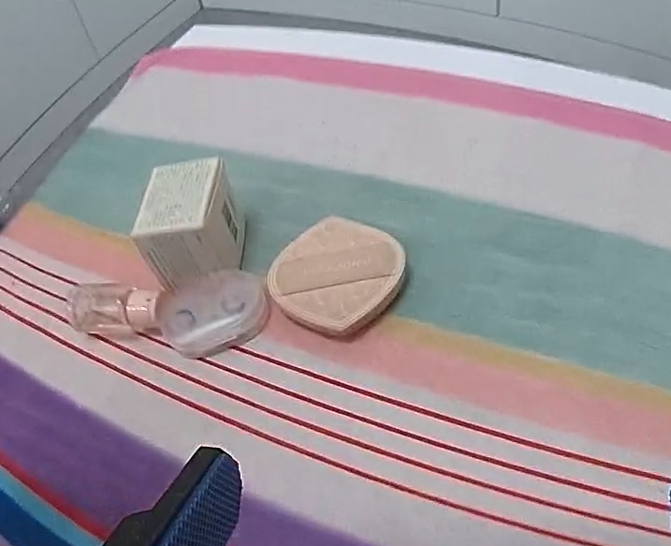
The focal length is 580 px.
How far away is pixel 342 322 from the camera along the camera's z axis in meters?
0.274

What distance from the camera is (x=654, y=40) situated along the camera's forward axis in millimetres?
932

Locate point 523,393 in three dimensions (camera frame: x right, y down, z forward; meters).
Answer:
(0.085, 0.055, 0.249)

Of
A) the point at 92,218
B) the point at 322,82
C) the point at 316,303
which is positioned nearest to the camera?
the point at 316,303

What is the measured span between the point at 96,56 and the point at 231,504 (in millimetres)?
1488

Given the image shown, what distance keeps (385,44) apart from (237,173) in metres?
0.166

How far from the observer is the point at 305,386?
0.275 metres

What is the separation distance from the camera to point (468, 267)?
0.969ft

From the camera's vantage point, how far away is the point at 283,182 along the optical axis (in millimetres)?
360

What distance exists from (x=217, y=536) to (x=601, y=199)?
28.3 centimetres

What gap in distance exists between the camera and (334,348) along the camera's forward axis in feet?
0.931

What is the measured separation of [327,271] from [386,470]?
4.06 inches

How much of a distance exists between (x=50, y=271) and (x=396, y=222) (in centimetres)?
23.5

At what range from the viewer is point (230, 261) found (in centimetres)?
31.0

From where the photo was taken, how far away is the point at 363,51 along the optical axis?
0.434 meters

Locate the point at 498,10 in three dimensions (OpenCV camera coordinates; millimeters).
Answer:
(320, -557, 1091)

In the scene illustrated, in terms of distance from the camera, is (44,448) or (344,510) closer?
(344,510)

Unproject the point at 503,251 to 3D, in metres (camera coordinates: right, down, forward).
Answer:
(0.089, -0.012, 0.297)

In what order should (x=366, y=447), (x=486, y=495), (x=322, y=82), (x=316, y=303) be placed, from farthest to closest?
1. (x=322, y=82)
2. (x=316, y=303)
3. (x=366, y=447)
4. (x=486, y=495)

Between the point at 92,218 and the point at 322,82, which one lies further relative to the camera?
the point at 322,82

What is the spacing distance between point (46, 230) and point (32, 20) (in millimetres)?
1053

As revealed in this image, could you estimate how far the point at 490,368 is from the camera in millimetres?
260

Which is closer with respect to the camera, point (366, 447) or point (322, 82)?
point (366, 447)
